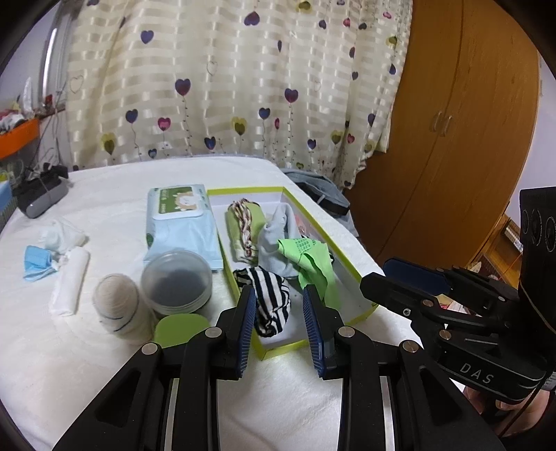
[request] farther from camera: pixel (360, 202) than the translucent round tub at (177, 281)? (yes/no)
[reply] yes
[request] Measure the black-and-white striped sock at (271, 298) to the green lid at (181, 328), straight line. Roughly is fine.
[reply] about 86 millimeters
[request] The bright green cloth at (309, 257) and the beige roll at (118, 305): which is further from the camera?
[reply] the bright green cloth
